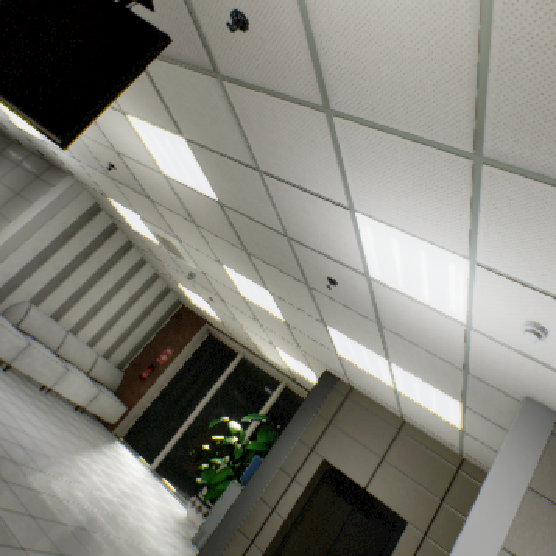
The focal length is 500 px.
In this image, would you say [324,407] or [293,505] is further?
[324,407]

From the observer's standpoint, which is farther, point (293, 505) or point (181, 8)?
point (293, 505)

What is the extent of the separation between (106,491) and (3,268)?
15.1ft

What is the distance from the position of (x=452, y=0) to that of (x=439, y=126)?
73 cm

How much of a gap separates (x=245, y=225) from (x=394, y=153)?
299 cm

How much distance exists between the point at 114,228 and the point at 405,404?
7146mm

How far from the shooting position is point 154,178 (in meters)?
6.54

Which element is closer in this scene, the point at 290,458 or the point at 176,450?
the point at 290,458

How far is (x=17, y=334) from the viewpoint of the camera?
9618 millimetres

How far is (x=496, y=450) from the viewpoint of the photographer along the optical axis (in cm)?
637

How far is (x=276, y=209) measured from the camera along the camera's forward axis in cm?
482

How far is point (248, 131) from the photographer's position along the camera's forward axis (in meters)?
3.91

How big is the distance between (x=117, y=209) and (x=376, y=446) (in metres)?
6.24

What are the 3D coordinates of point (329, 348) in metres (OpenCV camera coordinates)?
(0.80, 1.00, 7.63)

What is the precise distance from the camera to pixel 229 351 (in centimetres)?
1300

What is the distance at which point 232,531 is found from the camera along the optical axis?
316 inches

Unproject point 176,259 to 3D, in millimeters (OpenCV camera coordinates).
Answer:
(-1885, -422, 9738)

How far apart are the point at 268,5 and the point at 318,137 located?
97cm

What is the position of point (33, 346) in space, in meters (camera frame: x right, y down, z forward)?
(-4.44, 1.17, 9.88)

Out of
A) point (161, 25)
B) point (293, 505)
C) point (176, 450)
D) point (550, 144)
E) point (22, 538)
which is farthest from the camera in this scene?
point (176, 450)

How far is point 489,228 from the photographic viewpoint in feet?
9.56

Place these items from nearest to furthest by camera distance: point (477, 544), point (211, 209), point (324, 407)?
point (477, 544) → point (211, 209) → point (324, 407)

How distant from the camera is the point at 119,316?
40.6 ft
